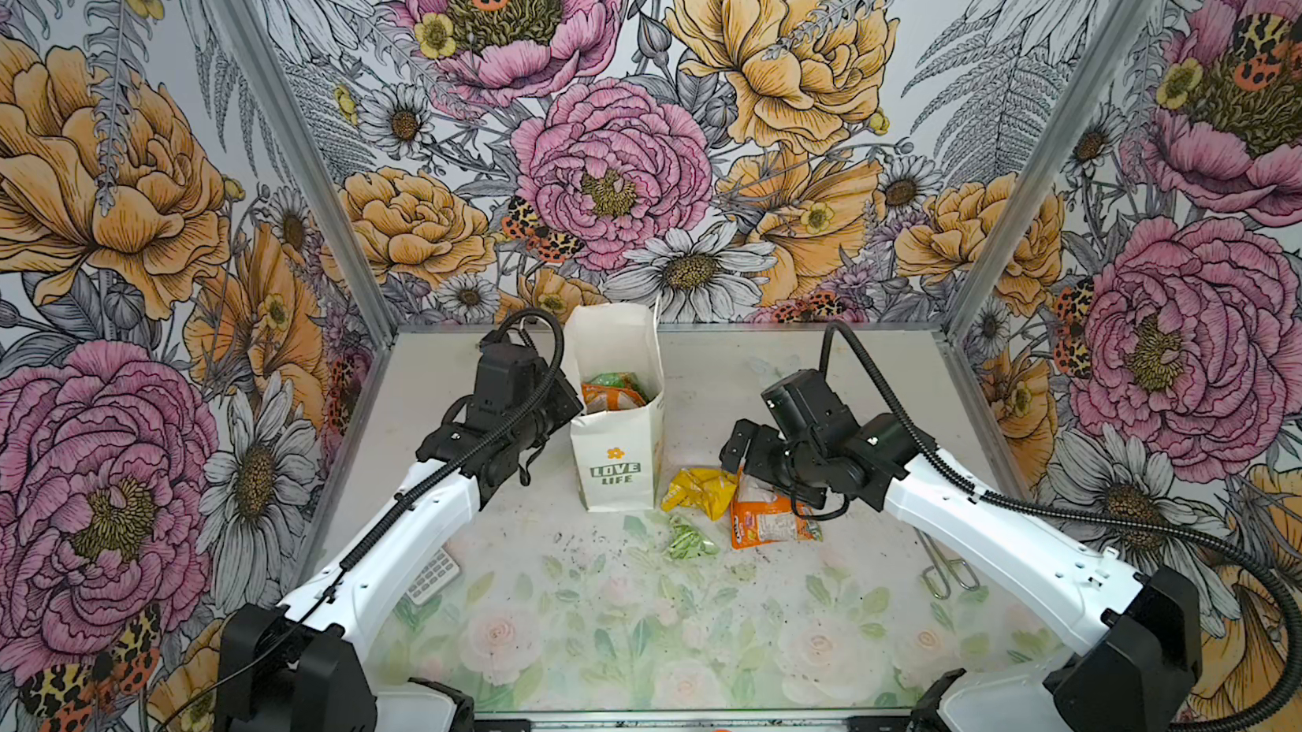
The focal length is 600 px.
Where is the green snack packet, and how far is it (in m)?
(626, 380), 0.983 m
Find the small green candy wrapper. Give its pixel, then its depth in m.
(686, 541), 0.895 m
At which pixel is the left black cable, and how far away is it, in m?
(560, 366), 0.625 m
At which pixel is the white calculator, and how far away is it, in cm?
(442, 568), 89.6 cm
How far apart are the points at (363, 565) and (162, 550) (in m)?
0.418
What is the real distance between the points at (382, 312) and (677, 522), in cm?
74.3
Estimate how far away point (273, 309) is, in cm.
91.0
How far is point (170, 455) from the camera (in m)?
0.715
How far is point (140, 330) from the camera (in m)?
0.669
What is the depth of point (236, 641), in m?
0.413
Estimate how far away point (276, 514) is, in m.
0.916
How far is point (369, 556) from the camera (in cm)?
47.4
